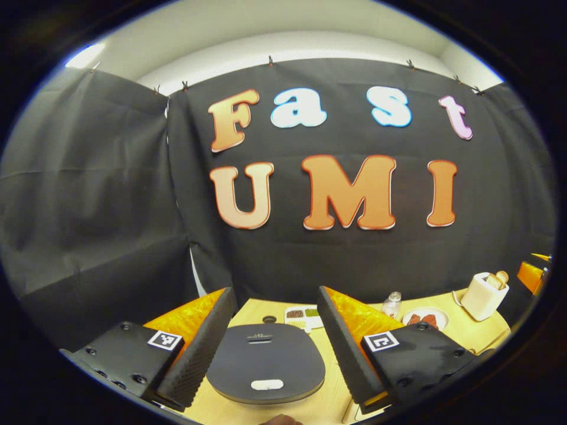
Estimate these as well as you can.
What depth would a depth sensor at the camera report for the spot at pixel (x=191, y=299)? 97.1 centimetres
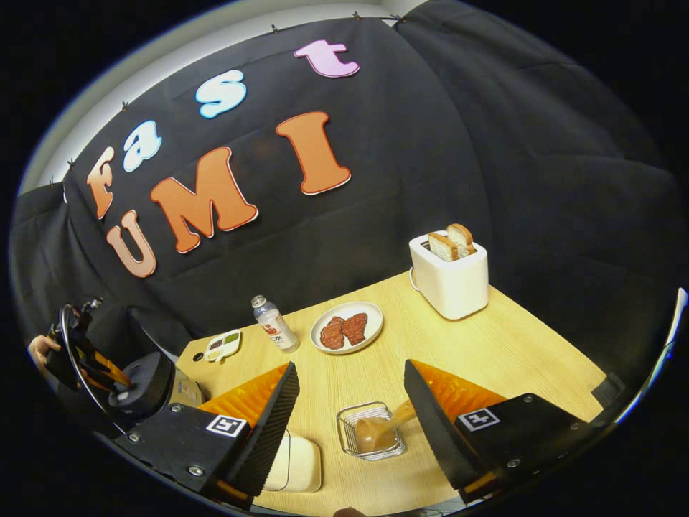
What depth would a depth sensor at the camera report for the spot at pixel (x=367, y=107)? 59.8 centimetres
